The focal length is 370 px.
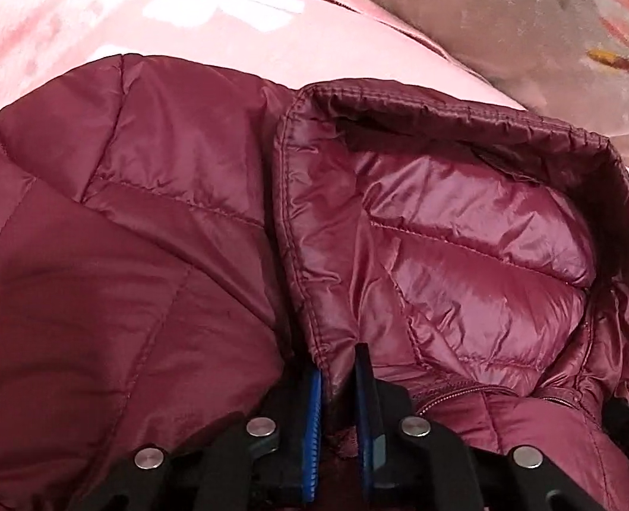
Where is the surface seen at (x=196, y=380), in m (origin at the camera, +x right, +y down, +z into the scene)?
(-0.032, 0.033, 0.091)

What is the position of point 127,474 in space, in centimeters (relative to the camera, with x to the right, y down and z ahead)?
(-3.9, 4.4, 5.8)

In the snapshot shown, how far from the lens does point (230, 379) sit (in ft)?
0.311

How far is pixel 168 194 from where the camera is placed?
4.48 inches

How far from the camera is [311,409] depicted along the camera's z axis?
0.283ft

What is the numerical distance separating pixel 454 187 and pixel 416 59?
5.63 inches

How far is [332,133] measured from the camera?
134 mm

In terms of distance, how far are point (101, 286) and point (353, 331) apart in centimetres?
7.7

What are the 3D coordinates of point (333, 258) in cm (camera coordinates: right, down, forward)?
(0.6, 0.1, 11.5)

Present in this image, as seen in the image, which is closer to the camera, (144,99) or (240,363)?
(240,363)

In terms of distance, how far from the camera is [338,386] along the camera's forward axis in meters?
0.102

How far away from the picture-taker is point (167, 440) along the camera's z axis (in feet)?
0.262

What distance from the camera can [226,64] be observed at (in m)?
0.175

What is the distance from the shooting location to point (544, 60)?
0.243m

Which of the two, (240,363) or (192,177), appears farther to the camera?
(192,177)

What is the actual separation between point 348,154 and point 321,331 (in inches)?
2.94

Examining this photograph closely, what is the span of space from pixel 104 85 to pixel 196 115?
0.043 meters

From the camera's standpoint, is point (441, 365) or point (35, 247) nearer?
point (35, 247)

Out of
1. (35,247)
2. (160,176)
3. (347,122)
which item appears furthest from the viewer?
(347,122)

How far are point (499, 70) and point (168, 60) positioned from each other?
0.979 ft

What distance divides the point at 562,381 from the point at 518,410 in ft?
0.166

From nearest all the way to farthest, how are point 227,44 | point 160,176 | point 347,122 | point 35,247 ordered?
1. point 35,247
2. point 160,176
3. point 347,122
4. point 227,44

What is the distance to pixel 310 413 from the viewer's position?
0.276 ft
